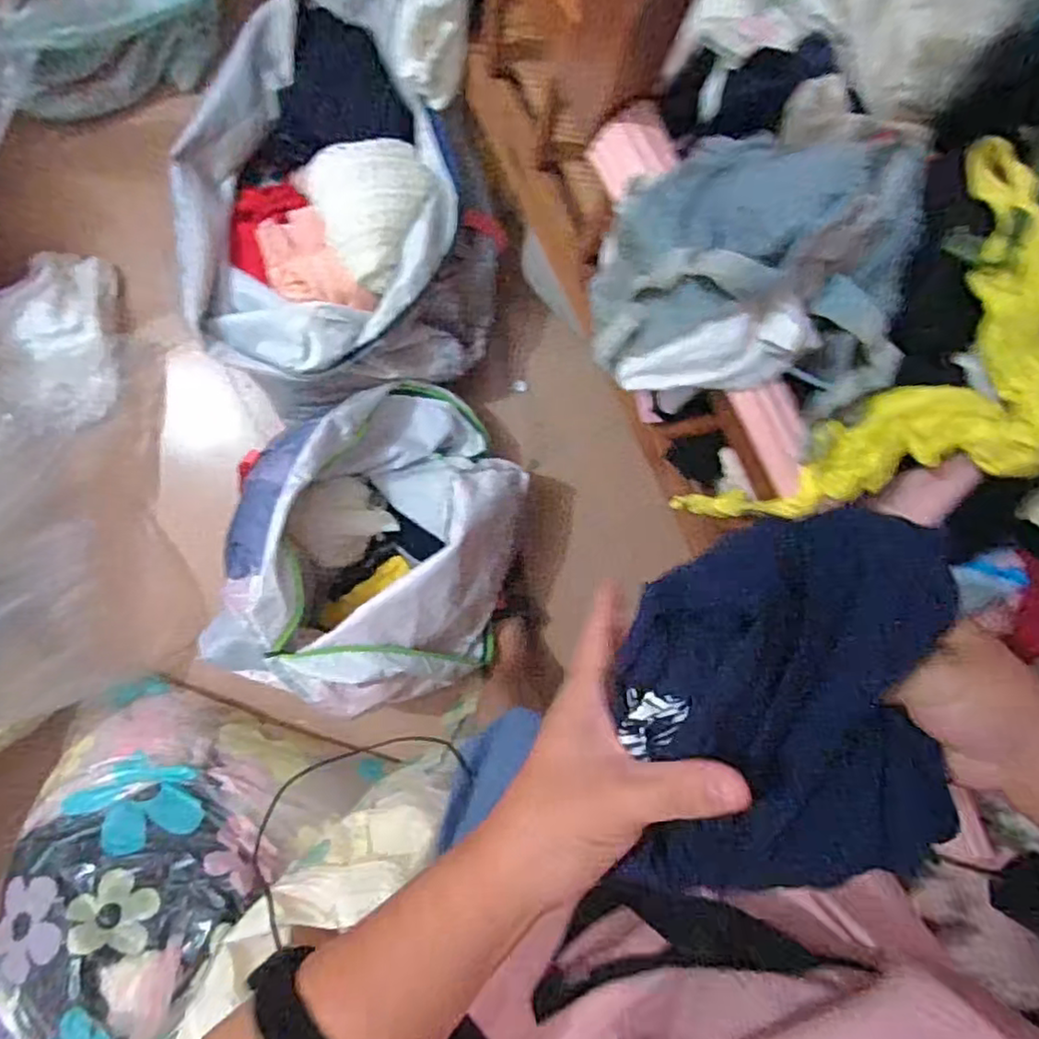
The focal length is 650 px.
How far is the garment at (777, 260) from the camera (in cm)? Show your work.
Edges: (594, 275), (904, 275)
Actual span ≈ 23.1 cm
Apparent span = 904 − 594 = 310 px
Distance = focal length × actual span ÷ apparent span = 650 × 23.1 ÷ 310 = 48.4 cm
